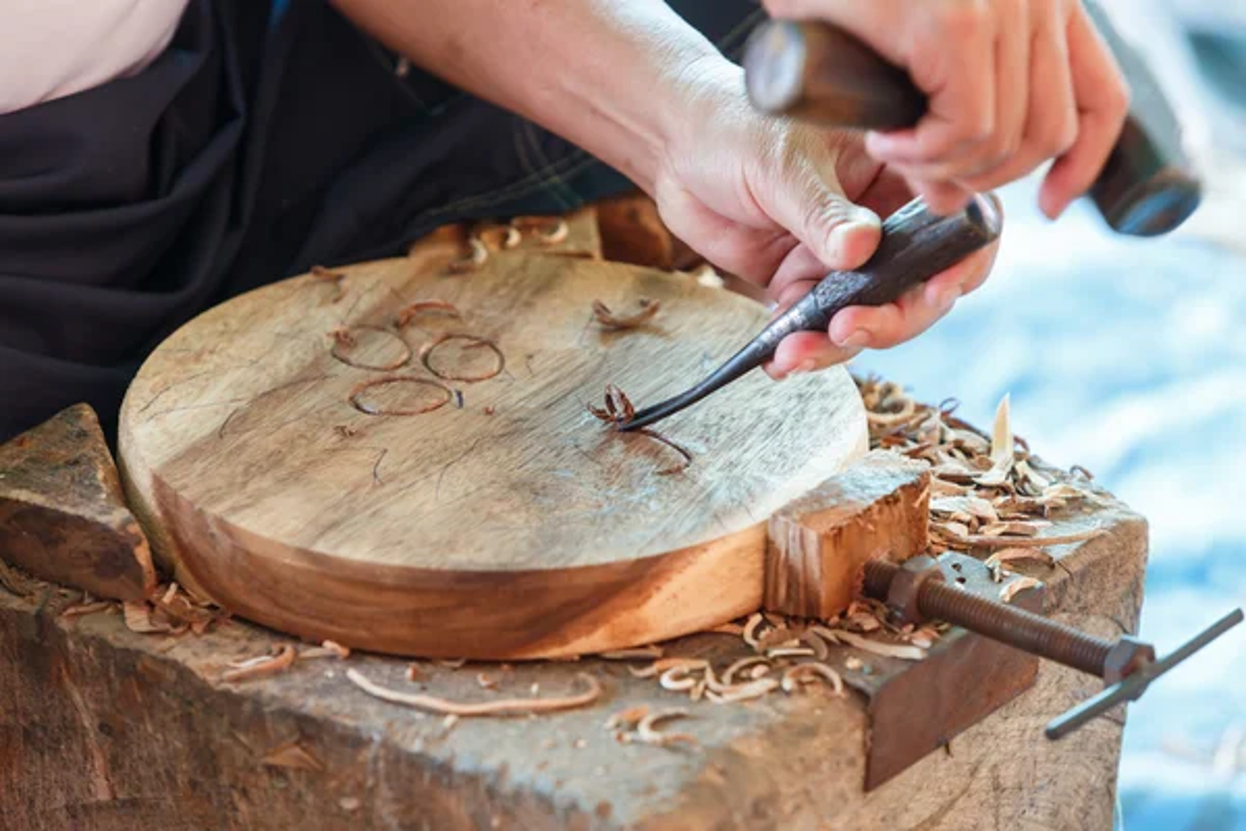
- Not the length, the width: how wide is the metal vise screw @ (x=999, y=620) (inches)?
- 0.5 in
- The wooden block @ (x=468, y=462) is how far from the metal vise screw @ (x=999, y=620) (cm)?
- 23.2 cm
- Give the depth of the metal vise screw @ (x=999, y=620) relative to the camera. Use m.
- 0.911 m
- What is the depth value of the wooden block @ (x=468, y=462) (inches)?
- 39.4 in
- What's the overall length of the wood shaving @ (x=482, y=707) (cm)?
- 9.1 cm
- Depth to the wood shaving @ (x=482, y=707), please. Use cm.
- 90.4 cm
